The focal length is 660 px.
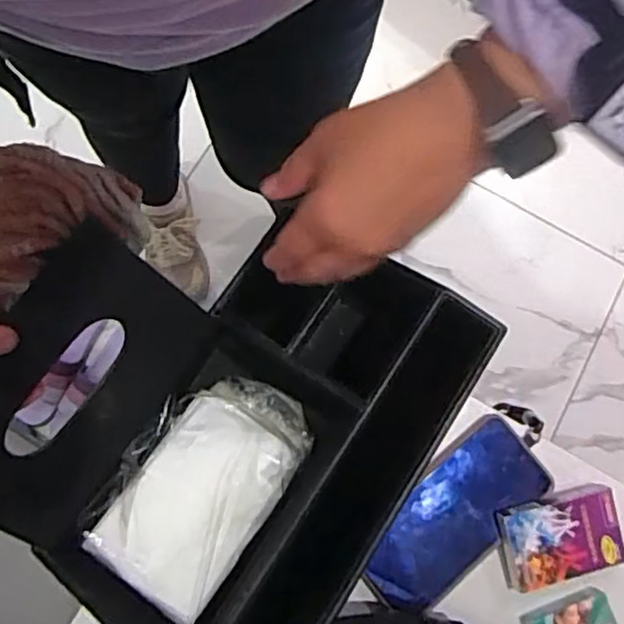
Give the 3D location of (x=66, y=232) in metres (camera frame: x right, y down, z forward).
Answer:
(-0.144, -0.047, 0.387)

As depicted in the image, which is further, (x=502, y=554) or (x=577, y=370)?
(x=577, y=370)

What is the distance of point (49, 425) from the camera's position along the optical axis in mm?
404

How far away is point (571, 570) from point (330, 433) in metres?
0.206

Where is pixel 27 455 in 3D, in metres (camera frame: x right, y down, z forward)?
(-0.168, 0.084, 0.404)

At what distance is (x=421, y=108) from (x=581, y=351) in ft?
3.239

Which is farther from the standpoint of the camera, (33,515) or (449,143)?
(33,515)

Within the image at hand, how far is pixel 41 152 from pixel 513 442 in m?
0.408

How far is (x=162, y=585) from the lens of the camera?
440mm

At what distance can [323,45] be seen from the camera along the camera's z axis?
2.054ft

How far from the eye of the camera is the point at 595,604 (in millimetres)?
521

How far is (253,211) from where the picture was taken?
1203 mm

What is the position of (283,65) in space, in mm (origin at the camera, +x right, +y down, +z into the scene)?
(-30, -253, 658)

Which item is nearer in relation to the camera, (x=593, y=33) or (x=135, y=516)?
(x=593, y=33)

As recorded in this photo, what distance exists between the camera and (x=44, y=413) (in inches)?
15.77

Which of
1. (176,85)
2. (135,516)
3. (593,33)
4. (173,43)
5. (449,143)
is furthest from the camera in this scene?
(176,85)

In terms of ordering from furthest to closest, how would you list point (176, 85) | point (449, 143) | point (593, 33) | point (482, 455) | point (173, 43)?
point (176, 85)
point (482, 455)
point (173, 43)
point (449, 143)
point (593, 33)

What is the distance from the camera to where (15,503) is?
0.404 metres

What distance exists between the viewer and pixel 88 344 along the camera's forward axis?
40.8cm

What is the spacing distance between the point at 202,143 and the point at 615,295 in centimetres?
79.9

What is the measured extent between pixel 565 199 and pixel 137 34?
1055 millimetres

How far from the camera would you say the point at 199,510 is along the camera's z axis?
0.453 m

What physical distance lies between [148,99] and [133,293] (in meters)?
0.411
